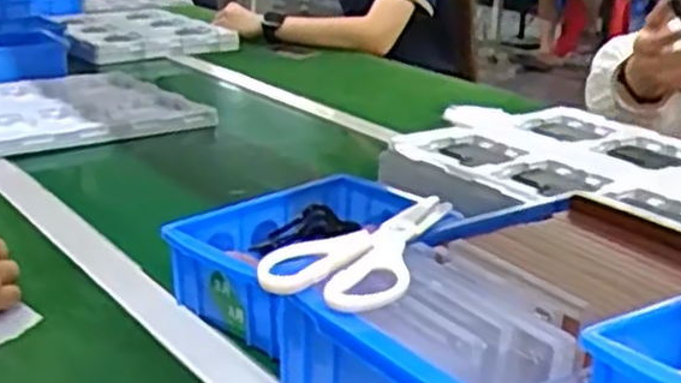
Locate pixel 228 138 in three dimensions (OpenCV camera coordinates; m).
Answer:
(-0.153, -0.072, 1.233)

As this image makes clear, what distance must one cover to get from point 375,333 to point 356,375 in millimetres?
31

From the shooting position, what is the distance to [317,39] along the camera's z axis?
178.4cm

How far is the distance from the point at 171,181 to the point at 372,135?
0.909 ft

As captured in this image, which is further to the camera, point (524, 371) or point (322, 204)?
point (322, 204)

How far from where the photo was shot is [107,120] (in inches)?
45.56

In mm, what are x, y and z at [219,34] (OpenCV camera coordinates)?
(-232, -300, 1726)

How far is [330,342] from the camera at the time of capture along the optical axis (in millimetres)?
494

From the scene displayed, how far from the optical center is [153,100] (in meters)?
1.260

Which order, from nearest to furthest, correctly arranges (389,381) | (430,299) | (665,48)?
1. (389,381)
2. (430,299)
3. (665,48)

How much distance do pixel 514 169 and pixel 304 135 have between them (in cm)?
38.8

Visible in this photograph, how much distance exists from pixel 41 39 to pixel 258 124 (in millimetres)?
435

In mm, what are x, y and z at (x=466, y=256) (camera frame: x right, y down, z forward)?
(81, 42, 582)

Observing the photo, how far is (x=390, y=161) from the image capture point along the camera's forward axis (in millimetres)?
907

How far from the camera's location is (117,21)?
1.946 metres

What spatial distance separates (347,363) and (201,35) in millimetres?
1324

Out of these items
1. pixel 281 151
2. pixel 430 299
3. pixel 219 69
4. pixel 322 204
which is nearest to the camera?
pixel 430 299

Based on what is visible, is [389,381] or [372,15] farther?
[372,15]

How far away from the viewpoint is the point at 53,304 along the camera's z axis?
26.61 inches

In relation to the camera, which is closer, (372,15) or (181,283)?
(181,283)

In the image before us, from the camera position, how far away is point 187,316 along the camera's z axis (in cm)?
66.5

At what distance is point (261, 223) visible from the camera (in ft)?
2.403

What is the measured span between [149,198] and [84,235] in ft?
1.018
